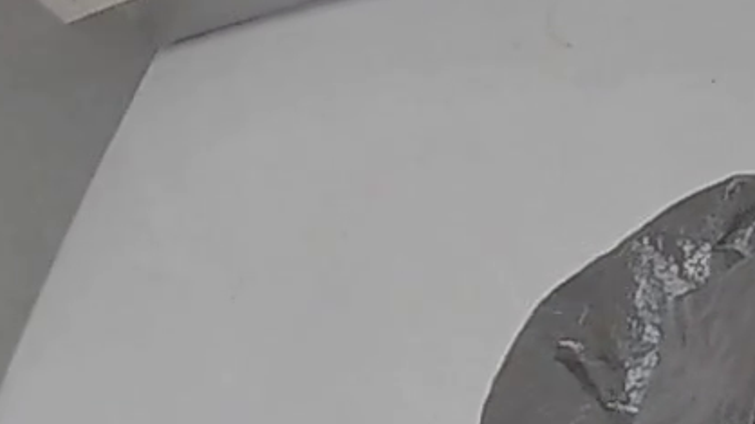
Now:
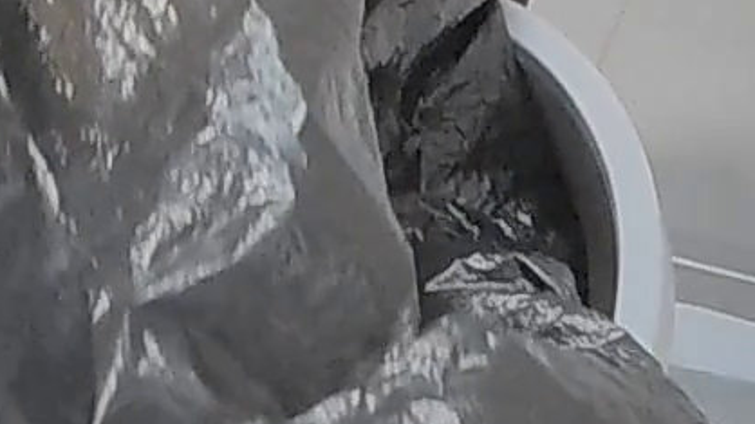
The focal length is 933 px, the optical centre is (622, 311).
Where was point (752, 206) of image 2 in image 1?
out of view
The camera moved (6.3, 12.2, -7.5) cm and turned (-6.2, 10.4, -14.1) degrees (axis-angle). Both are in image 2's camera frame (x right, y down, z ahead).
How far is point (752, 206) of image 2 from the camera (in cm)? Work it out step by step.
In image 1: out of view, so can't triangulate
Depth by eye ≈ 51.9 cm
